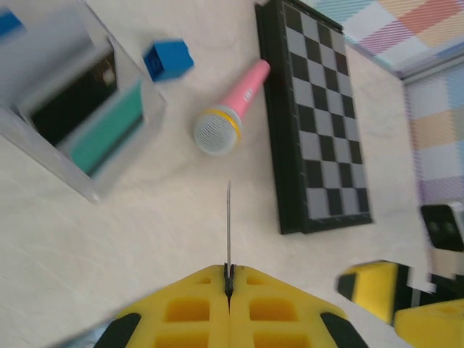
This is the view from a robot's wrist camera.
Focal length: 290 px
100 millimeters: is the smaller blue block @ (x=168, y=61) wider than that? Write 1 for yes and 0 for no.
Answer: 0
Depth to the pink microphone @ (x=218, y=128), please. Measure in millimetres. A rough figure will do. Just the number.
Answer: 300
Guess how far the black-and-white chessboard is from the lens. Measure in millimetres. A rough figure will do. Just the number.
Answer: 397
